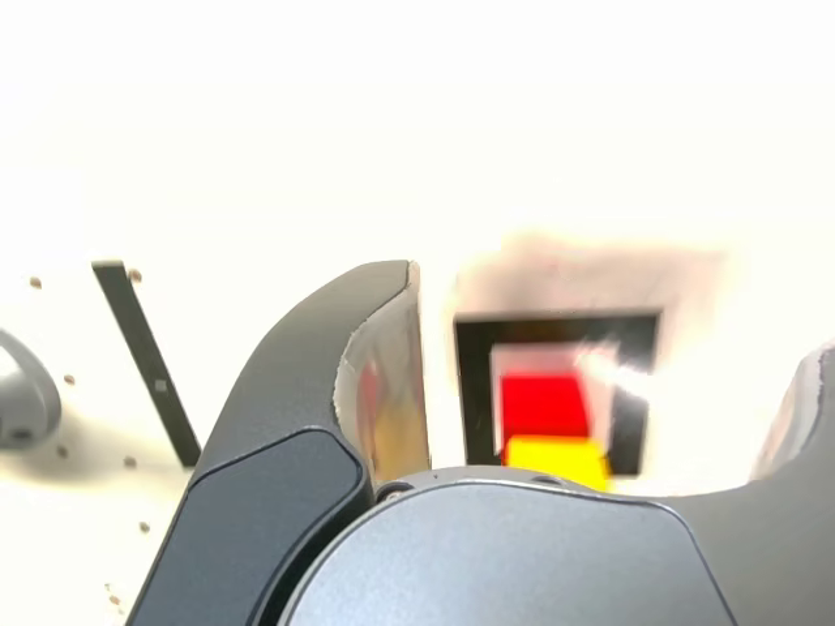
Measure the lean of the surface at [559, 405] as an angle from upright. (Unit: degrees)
2°
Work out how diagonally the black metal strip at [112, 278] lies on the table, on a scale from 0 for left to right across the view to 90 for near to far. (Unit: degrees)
82°
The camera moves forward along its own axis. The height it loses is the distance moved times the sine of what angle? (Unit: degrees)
61°
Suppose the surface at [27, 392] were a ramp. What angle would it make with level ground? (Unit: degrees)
24°
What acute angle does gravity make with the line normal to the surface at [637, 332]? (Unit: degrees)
0°
